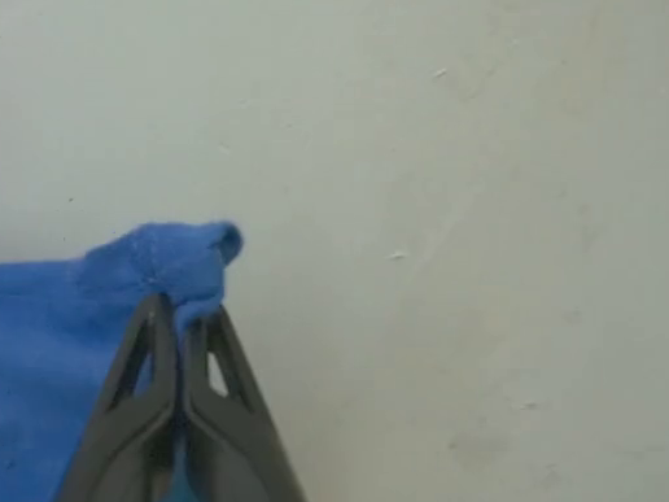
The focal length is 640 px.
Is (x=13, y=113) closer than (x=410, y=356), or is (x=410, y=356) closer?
(x=13, y=113)

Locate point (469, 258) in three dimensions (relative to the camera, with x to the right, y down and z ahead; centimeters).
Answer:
(4.4, 0.2, 23.1)

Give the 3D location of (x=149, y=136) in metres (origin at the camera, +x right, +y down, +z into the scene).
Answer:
(-0.055, -0.035, 0.187)

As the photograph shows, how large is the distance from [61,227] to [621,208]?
0.600ft

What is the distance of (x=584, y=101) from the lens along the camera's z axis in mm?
210

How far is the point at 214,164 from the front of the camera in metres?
0.196

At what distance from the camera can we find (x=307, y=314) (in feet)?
0.760

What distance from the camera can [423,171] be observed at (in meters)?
0.211

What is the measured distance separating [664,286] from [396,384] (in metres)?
0.099

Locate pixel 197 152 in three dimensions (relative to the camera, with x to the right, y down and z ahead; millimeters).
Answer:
(-42, -30, 193)

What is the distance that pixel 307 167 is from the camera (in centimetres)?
20.3

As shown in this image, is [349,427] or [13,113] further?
[349,427]

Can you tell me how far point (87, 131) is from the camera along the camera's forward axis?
18.2cm

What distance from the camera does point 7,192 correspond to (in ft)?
0.608

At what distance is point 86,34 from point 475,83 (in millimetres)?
114

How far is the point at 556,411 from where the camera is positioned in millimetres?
277

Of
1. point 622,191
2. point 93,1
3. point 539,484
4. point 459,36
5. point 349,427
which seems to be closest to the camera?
point 93,1

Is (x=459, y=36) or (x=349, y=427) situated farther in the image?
(x=349, y=427)

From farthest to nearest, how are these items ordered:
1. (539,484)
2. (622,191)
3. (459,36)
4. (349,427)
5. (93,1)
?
(539,484)
(349,427)
(622,191)
(459,36)
(93,1)

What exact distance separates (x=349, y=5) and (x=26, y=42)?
0.092 meters

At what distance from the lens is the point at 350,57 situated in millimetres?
188

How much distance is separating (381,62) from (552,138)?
6.0cm

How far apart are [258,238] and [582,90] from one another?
0.107 m
